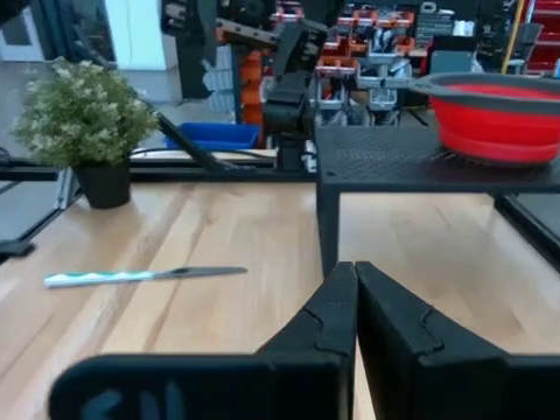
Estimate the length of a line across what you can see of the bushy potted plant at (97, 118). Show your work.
Actual span ≈ 15.5 cm
Edges: (58, 167), (127, 83)
Span in pixels = √((127 - 58)² + (167 - 83)²) = 109 px
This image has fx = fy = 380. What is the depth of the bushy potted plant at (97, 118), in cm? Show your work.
Depth = focal length × actual span / span in pixels = 380 × 15.5 / 109 = 54.0 cm
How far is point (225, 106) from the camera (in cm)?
275.1
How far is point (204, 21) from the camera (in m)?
0.392
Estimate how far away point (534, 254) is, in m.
0.518
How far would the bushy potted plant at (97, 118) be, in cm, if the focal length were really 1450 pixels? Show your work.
Depth = focal length × actual span / span in pixels = 1450 × 15.5 / 109 = 206.2 cm
